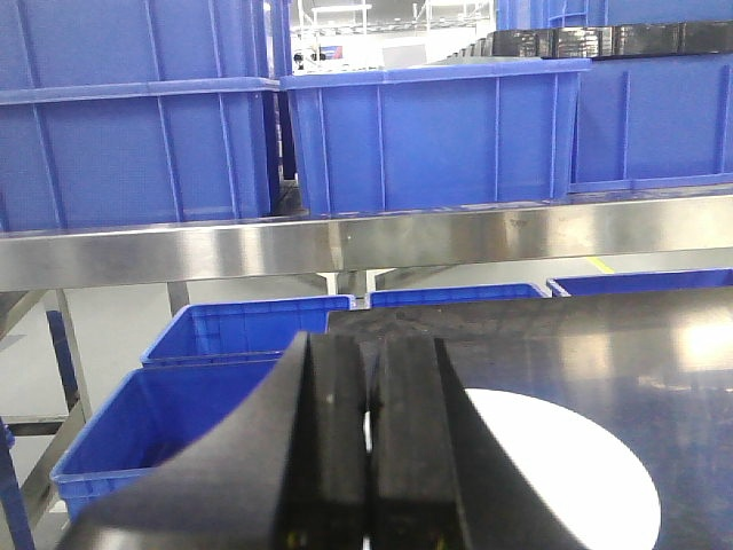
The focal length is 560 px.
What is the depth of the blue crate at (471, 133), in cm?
65.7
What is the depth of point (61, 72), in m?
0.63
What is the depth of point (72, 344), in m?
1.55
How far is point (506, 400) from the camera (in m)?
0.39
